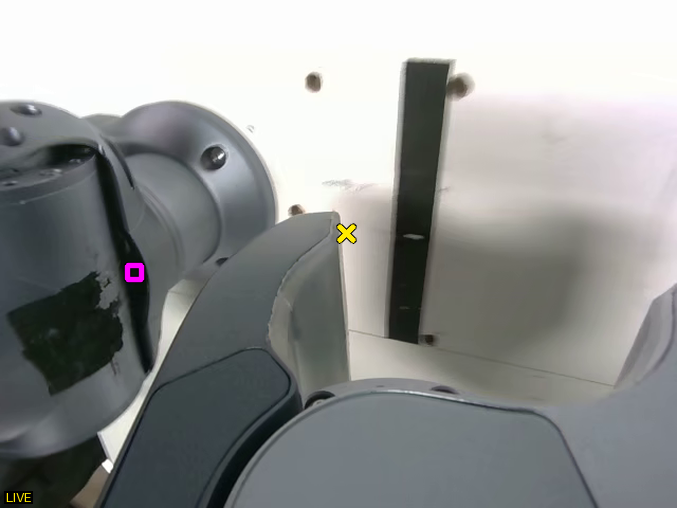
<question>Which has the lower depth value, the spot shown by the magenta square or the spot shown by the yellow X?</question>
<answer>The spot shown by the magenta square is nearer the lens.</answer>
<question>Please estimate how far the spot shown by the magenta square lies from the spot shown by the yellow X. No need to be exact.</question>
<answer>They're about 104 millimetres apart.</answer>
